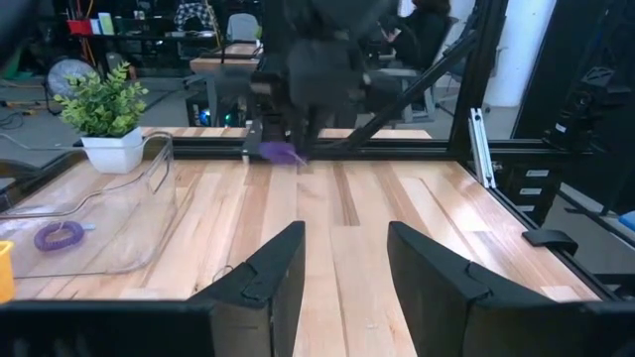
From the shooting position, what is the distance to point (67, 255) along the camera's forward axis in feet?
1.21

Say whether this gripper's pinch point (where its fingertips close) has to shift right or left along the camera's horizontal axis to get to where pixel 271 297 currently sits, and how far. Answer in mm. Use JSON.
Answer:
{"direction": "left", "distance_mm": 19}

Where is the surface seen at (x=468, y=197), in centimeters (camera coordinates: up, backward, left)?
(-2.6, -51.5, -24.0)

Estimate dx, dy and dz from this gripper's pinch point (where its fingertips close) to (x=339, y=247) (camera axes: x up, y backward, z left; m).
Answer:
(-0.062, -0.287, -0.015)

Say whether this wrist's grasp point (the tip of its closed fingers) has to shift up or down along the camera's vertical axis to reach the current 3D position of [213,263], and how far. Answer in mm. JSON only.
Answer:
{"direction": "down", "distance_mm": 74}

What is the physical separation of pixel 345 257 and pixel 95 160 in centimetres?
45.1

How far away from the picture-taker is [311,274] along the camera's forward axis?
1.165ft

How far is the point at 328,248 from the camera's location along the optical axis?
15.60 inches

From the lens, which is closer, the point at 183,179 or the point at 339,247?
the point at 339,247

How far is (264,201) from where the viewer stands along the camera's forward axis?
48.7 cm

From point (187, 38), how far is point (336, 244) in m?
4.00

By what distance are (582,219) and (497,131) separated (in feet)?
4.39

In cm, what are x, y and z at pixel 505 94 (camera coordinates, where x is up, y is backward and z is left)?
(90.7, -332.7, -194.1)

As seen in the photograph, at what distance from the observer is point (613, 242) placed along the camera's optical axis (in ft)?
6.05

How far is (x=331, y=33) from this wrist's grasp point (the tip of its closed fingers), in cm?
20.2

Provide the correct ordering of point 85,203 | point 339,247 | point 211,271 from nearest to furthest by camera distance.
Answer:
point 211,271 → point 339,247 → point 85,203

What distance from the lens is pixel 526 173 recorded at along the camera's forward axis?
653 millimetres

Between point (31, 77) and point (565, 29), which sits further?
point (31, 77)

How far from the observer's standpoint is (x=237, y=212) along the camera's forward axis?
1.501 ft

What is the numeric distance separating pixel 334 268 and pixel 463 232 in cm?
19.2

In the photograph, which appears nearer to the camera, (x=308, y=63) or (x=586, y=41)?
(x=308, y=63)

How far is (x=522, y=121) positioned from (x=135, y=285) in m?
3.44

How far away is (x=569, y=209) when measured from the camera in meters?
2.15

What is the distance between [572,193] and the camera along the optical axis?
2.34 m

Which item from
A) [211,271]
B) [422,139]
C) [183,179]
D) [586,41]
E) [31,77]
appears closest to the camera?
[211,271]

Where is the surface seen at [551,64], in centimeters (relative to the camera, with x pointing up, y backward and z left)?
(95.8, -260.7, -190.1)

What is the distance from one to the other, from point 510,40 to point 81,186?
380.6 cm
